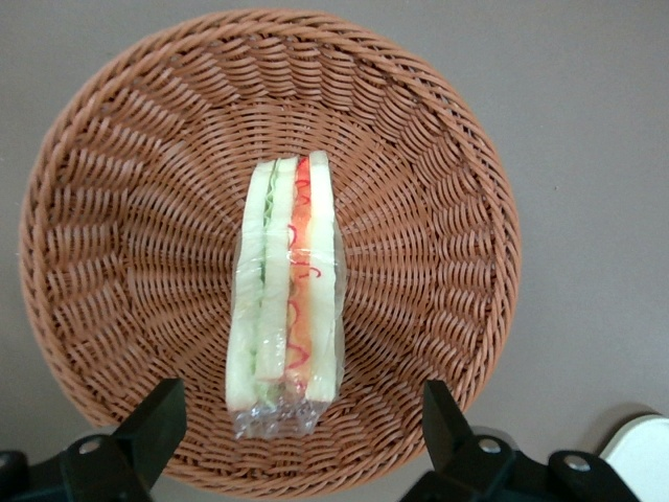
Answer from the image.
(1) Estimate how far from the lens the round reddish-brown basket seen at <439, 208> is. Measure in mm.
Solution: about 271 millimeters
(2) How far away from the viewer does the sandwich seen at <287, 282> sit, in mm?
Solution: about 192 millimeters
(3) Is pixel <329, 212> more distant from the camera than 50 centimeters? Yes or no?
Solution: no
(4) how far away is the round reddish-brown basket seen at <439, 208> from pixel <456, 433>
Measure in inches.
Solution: about 7.1 inches
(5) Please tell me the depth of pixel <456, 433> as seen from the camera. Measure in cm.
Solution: about 11.3 centimeters
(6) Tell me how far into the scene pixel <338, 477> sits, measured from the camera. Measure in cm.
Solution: about 25.7 centimeters
